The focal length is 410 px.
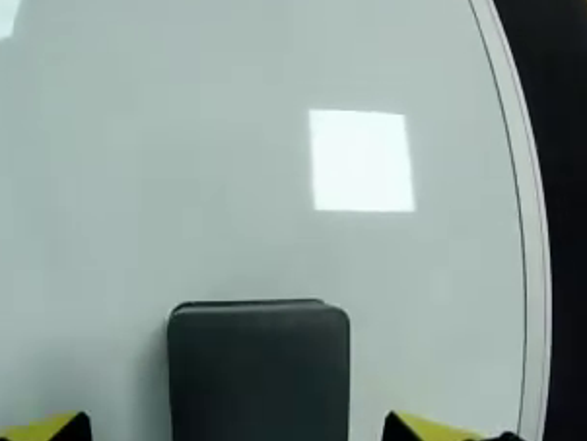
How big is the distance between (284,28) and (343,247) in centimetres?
9.4

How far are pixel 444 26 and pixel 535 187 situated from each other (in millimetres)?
86

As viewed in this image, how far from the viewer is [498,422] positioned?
0.476ft

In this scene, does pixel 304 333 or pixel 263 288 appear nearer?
pixel 304 333

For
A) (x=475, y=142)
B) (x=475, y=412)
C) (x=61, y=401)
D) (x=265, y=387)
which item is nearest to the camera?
(x=265, y=387)

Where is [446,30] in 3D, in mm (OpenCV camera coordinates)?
(77, -94, 176)

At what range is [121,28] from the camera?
0.149 metres

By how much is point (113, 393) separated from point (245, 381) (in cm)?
6.2

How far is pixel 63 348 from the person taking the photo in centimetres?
12.3

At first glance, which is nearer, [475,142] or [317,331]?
[317,331]

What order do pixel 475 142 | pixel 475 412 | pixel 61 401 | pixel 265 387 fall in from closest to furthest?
pixel 265 387
pixel 61 401
pixel 475 412
pixel 475 142

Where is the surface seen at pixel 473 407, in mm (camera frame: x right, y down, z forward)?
(77, 73, 145)

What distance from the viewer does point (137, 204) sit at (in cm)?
13.7

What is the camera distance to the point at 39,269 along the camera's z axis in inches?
4.99

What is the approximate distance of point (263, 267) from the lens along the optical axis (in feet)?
0.461

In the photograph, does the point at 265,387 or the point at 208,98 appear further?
the point at 208,98

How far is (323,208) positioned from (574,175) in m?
0.141

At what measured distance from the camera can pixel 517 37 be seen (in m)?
0.186

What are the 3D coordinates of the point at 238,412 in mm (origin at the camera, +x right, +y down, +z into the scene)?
(-13, 47, 92)

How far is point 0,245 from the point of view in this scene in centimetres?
12.5

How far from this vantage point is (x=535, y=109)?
6.98 inches

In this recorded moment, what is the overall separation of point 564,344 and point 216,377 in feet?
0.541

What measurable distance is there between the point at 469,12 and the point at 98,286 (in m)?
0.217
